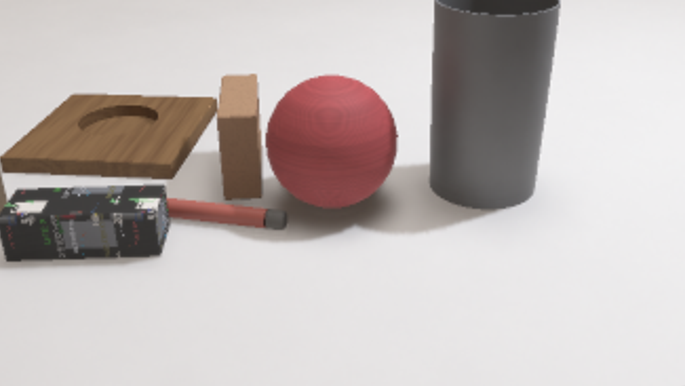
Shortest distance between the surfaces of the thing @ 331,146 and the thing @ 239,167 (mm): 4 mm
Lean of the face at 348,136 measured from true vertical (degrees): 28 deg
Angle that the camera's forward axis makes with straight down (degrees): 62 deg
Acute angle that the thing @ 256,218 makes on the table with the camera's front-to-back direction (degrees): 76 deg
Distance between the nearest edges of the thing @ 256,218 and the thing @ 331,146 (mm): 10 mm
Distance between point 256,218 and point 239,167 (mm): 35 mm
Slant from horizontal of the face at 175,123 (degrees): 0 deg
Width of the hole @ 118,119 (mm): 49 mm
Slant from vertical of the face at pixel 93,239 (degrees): 0 deg
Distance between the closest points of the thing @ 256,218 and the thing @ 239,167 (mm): 16 mm
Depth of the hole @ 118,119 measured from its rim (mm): 8 mm
